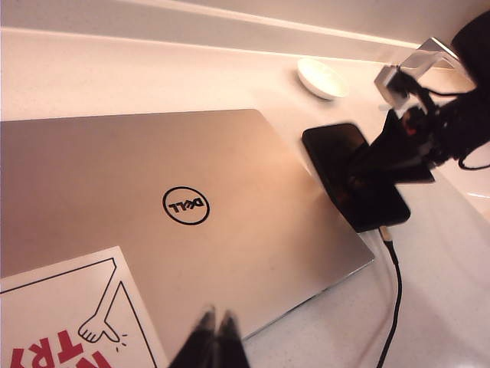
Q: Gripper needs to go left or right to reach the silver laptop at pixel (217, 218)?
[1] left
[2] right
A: 1
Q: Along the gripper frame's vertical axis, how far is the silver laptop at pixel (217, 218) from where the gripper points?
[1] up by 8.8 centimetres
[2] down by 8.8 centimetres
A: 2
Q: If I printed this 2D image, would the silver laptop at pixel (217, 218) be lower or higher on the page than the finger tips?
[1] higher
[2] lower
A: 1
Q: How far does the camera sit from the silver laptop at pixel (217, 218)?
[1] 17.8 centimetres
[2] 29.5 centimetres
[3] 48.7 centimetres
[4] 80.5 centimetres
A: 2
